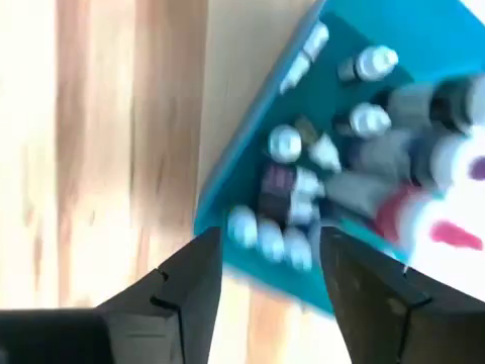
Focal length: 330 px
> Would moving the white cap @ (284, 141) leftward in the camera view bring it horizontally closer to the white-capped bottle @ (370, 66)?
No
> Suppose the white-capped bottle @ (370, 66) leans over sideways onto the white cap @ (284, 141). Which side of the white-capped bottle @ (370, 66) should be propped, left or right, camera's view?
Left
